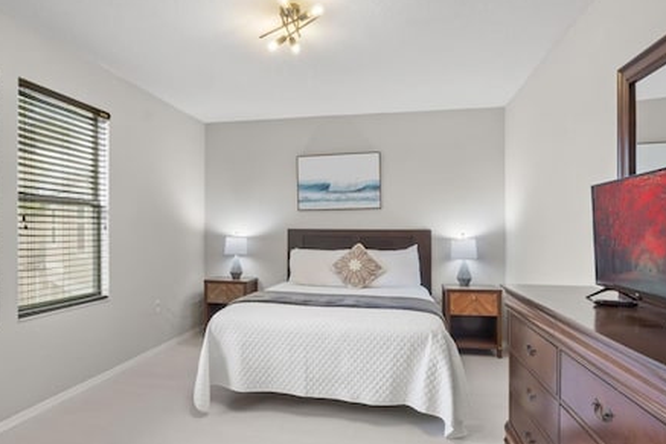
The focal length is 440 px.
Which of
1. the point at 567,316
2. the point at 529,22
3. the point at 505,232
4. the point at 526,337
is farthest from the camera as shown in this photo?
the point at 505,232

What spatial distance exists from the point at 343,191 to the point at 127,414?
131 inches

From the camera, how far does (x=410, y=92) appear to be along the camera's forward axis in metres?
4.49

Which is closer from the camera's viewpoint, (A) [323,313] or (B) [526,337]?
(B) [526,337]

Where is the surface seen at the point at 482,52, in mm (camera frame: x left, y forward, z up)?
(-1104, 3567, 1271)

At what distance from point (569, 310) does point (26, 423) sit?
3.09 meters

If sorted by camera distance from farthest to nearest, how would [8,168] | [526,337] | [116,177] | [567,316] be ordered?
[116,177] → [8,168] → [526,337] → [567,316]

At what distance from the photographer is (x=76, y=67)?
128 inches

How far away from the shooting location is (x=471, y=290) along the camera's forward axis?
15.0 ft

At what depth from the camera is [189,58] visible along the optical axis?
341cm

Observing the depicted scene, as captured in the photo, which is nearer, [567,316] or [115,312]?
[567,316]

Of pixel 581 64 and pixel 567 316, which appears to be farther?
pixel 581 64

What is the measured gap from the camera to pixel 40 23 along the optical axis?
2.75 metres

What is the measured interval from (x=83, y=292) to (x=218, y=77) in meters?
2.15

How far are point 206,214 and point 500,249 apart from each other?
11.4 ft

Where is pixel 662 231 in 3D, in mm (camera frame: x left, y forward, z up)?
(-1021, 1519, -34)

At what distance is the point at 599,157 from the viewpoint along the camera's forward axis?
264cm

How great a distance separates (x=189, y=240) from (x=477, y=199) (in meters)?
3.31

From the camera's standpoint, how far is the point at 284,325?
9.80 feet

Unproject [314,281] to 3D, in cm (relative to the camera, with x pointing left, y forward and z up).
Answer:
(21, 465, -63)

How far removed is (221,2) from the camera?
2.59m

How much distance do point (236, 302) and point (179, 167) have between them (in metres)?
2.10

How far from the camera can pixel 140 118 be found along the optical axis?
13.4 ft
